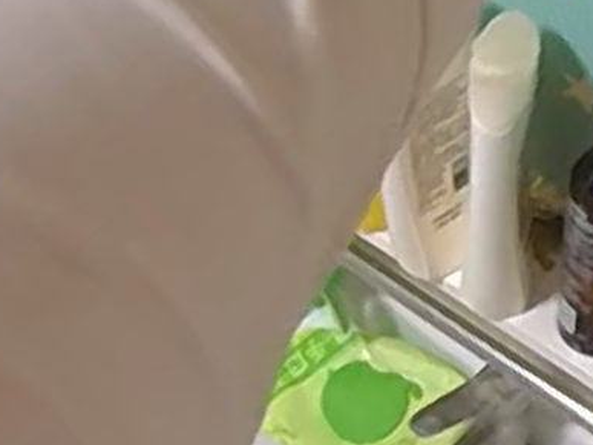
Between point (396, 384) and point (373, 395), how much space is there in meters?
0.024

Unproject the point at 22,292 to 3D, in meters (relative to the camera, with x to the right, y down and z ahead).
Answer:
(-0.036, 0.009, 0.160)

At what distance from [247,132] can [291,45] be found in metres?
0.015

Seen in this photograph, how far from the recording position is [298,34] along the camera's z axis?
18.0 centimetres

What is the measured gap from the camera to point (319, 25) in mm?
183

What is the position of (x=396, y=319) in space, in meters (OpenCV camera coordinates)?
(0.095, 0.093, 1.149)

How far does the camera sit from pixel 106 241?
0.544 feet

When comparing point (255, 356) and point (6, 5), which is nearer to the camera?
point (6, 5)

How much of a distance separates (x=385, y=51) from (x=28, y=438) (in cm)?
8.2

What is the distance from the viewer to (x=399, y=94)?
0.202m

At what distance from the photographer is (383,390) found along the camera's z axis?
1.108m

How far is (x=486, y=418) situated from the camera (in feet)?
3.251

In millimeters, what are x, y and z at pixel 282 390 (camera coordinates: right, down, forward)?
(-12, 157, 1135)

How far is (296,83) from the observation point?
18.0 centimetres

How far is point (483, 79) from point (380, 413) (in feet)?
1.702

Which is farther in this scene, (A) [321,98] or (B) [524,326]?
(B) [524,326]

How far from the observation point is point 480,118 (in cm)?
66.3

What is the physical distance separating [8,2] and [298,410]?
986mm

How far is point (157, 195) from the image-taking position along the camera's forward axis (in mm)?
170

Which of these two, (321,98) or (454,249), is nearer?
(321,98)

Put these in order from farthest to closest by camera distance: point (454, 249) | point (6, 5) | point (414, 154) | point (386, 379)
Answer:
point (386, 379) > point (454, 249) > point (414, 154) > point (6, 5)

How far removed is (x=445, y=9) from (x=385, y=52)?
17 mm

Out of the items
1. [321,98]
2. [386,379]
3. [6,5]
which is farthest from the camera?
[386,379]
